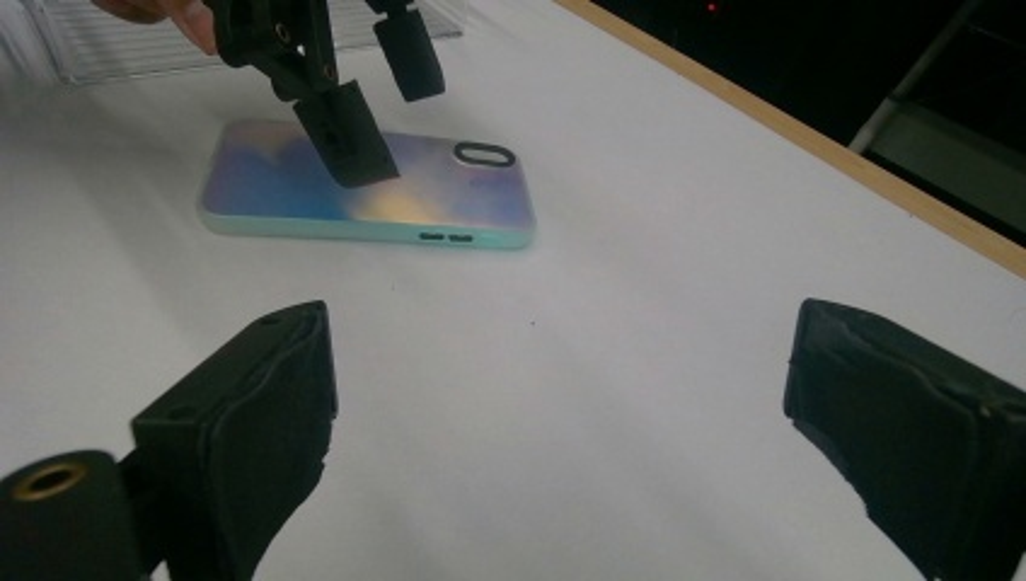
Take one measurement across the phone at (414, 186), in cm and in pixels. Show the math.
Real size ≈ 14.7 cm
Edge pixels: (208, 175), (527, 192)
Size in the image = √((527 - 208)² + (192 - 175)²) = 319 px
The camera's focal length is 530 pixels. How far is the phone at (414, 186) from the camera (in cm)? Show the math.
Distance = focal length × real size / size in the image = 530 × 14.7 / 319 = 24.4 cm
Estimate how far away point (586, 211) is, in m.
0.28
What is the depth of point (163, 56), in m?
0.30
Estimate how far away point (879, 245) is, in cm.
31.7
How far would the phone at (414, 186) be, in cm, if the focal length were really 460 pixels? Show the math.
Distance = focal length × real size / size in the image = 460 × 14.7 / 319 = 21.2 cm
